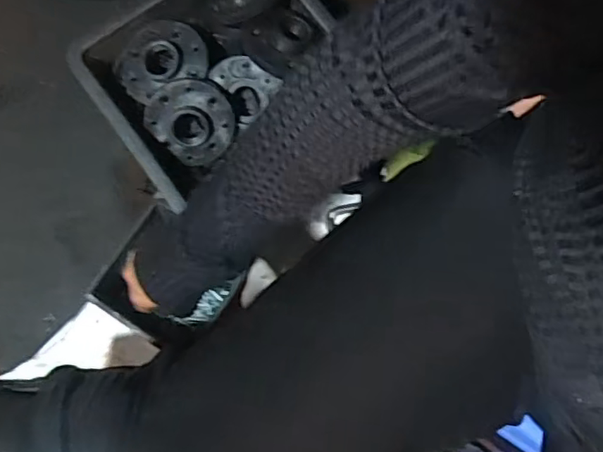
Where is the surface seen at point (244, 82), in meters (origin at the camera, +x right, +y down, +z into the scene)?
(-0.063, -0.158, 0.607)

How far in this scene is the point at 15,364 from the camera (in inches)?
29.76

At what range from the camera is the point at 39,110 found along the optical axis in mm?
780

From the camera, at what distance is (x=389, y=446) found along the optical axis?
416 mm

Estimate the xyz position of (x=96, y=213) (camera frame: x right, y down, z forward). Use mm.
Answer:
(-297, -18, 799)

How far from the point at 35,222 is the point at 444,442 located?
61.3 cm

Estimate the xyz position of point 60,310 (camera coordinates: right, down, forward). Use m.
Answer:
(-0.337, 0.118, 0.777)

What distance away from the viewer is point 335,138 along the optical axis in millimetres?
348

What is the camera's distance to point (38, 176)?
767 mm

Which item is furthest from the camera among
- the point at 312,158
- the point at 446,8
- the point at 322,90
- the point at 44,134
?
the point at 44,134

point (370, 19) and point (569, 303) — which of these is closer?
point (370, 19)

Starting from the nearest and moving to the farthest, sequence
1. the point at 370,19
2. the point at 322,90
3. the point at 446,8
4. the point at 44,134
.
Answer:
the point at 446,8, the point at 370,19, the point at 322,90, the point at 44,134

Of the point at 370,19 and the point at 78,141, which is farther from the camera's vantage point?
the point at 78,141

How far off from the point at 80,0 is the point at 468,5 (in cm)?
79.7

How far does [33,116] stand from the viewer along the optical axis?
0.773 meters

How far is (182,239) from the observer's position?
47.8 centimetres

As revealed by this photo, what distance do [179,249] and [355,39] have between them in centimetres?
25.6

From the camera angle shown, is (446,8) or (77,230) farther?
(77,230)

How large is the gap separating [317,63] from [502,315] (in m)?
0.227

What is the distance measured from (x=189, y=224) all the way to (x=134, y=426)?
6.53 inches

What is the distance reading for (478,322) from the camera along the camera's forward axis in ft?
1.377

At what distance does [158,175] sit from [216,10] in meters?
0.187

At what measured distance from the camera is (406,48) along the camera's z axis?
0.269 m
